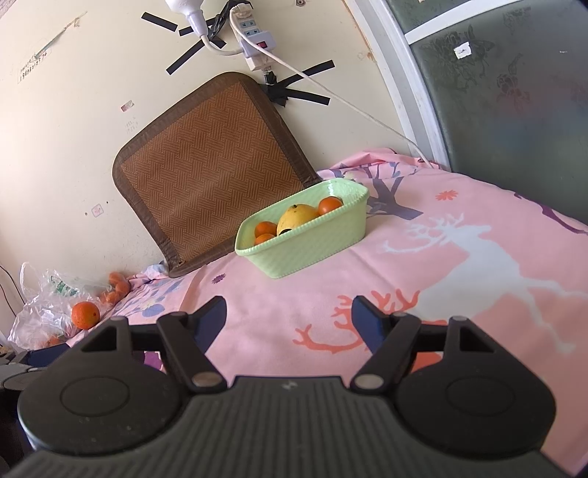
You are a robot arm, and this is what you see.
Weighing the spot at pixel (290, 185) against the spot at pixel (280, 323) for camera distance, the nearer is the spot at pixel (280, 323).
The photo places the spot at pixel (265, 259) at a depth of 307 mm.
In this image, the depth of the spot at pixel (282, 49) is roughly 495 mm.
